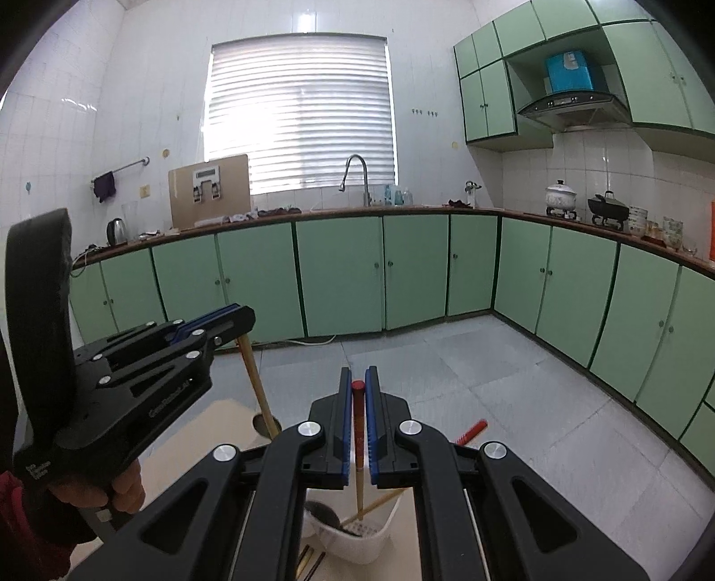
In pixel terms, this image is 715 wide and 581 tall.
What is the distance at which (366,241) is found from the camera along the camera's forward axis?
4.869ft

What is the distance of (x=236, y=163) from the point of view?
1384mm

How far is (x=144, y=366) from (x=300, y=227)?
4.552ft

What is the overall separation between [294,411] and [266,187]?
1.50m

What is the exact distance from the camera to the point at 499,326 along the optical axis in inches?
68.54

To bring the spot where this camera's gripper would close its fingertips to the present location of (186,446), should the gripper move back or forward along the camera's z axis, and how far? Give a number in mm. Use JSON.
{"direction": "forward", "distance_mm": 210}

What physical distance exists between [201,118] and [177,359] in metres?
2.18

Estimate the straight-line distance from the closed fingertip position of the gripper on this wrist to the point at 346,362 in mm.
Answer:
1367

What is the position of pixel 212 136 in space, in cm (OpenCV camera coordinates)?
(-105.5, -121.9, 151.6)

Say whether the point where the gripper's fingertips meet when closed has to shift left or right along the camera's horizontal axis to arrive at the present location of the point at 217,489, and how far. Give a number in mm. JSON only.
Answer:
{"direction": "left", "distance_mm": 35}

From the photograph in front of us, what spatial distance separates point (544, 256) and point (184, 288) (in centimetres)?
210.2

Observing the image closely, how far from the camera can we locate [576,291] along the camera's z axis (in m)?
1.12

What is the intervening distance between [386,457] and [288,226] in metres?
1.44

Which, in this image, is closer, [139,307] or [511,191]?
[139,307]

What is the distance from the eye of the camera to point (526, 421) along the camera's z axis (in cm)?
92.3

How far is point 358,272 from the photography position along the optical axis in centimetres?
154.0

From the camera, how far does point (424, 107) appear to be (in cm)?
178.0

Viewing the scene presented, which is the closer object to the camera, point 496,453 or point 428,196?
point 496,453

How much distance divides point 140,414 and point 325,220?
142.5 cm

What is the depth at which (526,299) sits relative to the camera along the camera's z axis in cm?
153.7

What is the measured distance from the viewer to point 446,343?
159.0cm

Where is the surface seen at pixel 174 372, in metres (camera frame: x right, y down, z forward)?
(-0.077, 0.029, 0.095)

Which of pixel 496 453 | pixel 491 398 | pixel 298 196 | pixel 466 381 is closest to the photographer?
pixel 496 453

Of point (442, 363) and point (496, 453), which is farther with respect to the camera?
point (442, 363)

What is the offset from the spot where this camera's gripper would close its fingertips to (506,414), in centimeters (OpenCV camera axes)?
(63.7, 43.8, 85.7)

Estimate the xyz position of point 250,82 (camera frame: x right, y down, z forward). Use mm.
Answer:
(-796, -1657, 1428)

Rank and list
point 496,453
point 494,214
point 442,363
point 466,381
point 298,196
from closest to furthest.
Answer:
point 496,453 → point 466,381 → point 442,363 → point 494,214 → point 298,196
